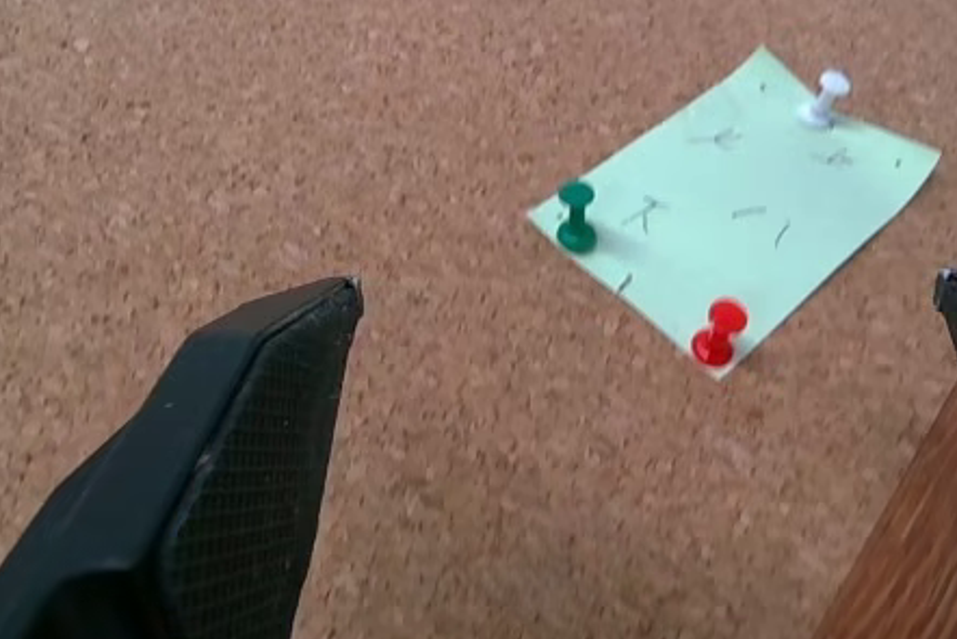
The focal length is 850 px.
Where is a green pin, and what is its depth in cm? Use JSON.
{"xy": [577, 217], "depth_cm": 15.8}
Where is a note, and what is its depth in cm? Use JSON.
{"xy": [739, 211], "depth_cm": 17.1}
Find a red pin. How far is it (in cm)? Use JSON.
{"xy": [717, 334], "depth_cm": 14.6}
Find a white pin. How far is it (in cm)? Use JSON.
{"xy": [826, 98], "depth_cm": 18.6}
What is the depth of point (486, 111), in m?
0.188
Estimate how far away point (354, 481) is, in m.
0.130
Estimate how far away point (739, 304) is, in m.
0.142
